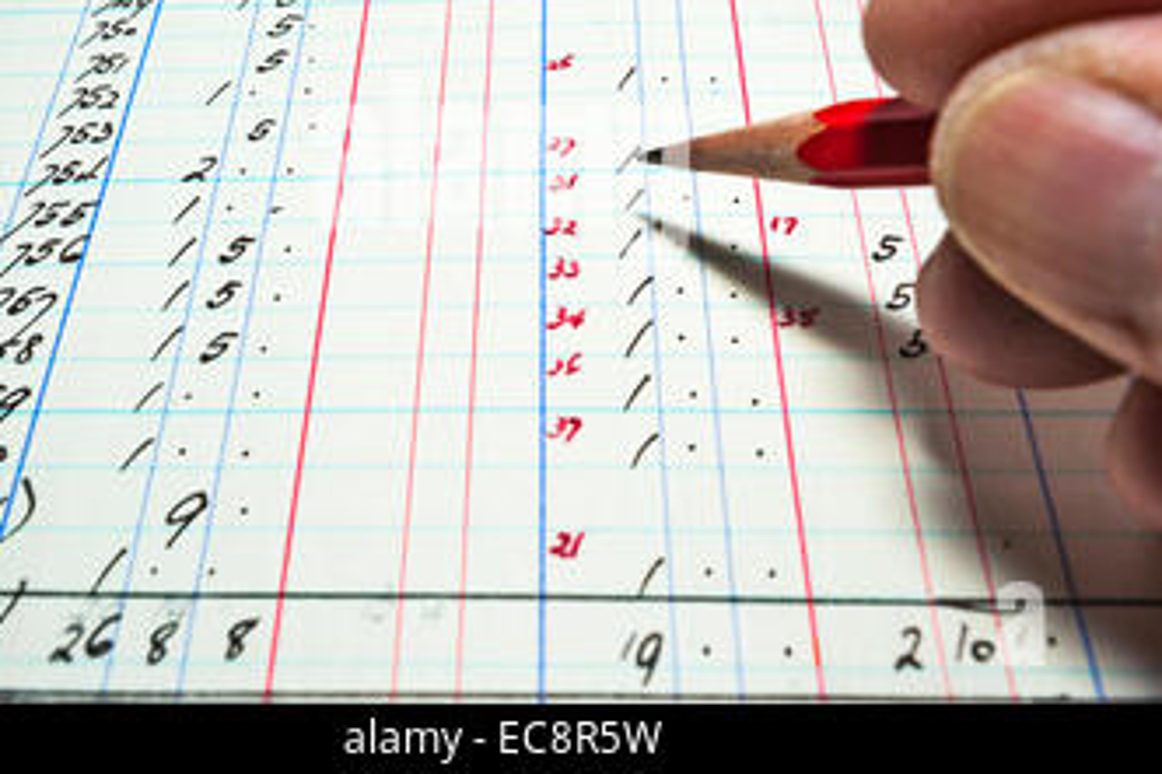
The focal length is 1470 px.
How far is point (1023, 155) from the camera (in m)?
0.11
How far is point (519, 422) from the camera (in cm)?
14.1
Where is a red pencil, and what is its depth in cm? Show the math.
Pixel: (820, 148)
Edge pixels: (645, 155), (929, 141)
Apparent size = sqrt((929 - 645)^2 + (155 - 141)^2) = 284 px
Physical size: about 2.6 cm
Distance = focal length * physical size / apparent size = 1470 * 2.6 / 284 = 13.5 cm
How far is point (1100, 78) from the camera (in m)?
0.11
